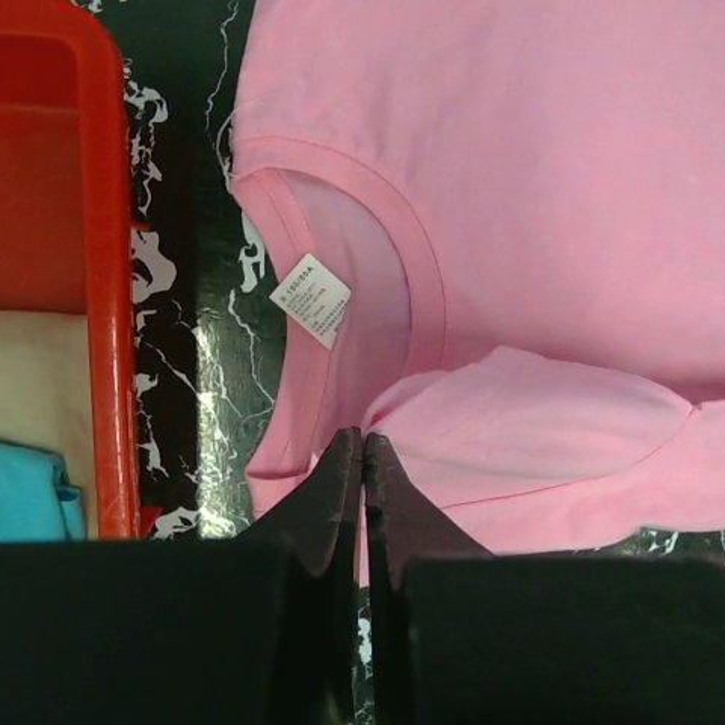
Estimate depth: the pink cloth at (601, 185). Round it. 12 inches
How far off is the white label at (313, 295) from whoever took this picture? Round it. 12 inches
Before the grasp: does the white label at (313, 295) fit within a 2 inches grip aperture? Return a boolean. true
